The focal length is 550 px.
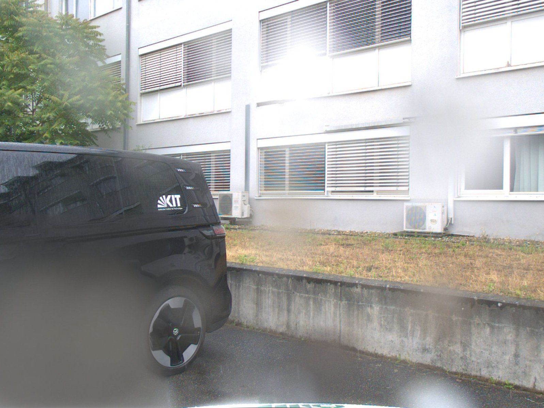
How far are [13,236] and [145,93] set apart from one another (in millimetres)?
14172

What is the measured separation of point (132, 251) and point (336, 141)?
8.62m

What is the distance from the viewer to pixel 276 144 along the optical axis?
529 inches

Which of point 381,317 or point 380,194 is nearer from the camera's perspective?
point 381,317

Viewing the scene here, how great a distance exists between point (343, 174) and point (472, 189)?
3001 millimetres

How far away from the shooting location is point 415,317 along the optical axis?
199 inches

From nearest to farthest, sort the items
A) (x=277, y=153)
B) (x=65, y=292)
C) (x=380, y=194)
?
(x=65, y=292)
(x=380, y=194)
(x=277, y=153)

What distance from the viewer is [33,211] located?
5311 millimetres

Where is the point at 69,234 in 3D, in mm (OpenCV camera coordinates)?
(-1456, 212, 3951)

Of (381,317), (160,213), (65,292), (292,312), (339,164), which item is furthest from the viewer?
(339,164)

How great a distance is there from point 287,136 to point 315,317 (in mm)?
7929

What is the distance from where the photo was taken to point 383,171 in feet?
46.6

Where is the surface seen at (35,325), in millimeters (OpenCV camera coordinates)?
(-1621, 794, 3772)

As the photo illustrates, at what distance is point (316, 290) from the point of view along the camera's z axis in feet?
19.2

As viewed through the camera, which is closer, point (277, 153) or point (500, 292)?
point (500, 292)

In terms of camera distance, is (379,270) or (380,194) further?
(380,194)

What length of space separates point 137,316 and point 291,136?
9288mm

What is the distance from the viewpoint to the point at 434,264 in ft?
21.7

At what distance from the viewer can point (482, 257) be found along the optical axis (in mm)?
7554

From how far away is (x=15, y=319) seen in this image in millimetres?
3727

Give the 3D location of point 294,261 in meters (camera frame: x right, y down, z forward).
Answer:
(0.29, 0.70, 6.99)

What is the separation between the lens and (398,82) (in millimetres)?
11447

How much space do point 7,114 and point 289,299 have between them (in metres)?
12.1
